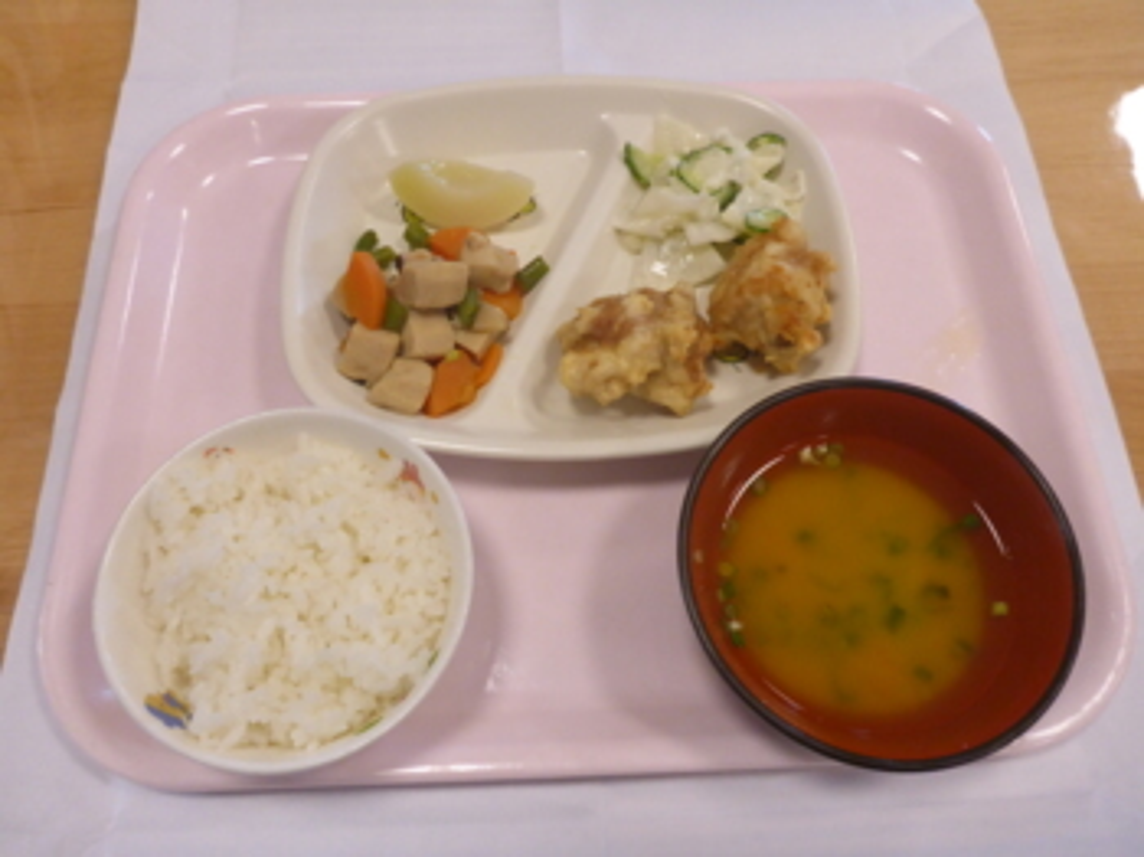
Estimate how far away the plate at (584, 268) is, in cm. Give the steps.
Edge pixels: (284, 268), (858, 268)
Physical span ~ 24.0 cm
Span in pixels = 858 - 284 = 574 px
Focal length ~ 920 px
Distance = focal length * physical span / span in pixels = 920 * 24.0 / 574 = 38.5 cm
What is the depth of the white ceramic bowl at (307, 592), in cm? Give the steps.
Edge pixels: (95, 590), (471, 590)
Physical span ~ 12.6 cm
Span in pixels = 471 - 95 = 376 px
Distance = focal length * physical span / span in pixels = 920 * 12.6 / 376 = 30.8 cm
